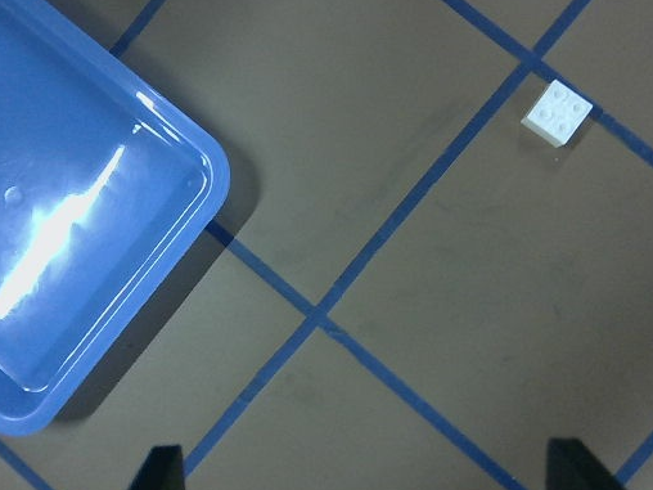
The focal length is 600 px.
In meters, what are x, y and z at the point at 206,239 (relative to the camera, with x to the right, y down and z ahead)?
(-0.090, -0.004, 0.447)

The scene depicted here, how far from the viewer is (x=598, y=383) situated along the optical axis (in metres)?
0.426

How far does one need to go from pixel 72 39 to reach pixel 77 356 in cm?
23.2

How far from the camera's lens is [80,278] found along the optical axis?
0.454 meters

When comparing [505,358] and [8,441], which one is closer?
[505,358]

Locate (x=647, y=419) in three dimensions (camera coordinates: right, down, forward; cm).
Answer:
(22.5, 12.3, 42.4)

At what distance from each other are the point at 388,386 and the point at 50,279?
0.269 meters

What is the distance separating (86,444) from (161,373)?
0.265 ft

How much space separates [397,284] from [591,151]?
0.166 m

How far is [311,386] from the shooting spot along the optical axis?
44.2cm

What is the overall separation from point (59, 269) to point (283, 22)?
0.827ft

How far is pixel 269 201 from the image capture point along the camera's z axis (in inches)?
17.46

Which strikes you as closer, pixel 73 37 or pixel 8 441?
pixel 73 37

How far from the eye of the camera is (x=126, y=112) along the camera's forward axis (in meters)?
0.449

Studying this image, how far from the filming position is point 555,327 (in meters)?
0.428

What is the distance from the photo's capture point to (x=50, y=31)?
426mm

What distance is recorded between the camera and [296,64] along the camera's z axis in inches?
17.36

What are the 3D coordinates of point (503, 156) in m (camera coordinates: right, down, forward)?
(0.126, -0.064, 0.430)

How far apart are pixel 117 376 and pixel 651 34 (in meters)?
0.461

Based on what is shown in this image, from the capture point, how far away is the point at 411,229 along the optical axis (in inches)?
17.14
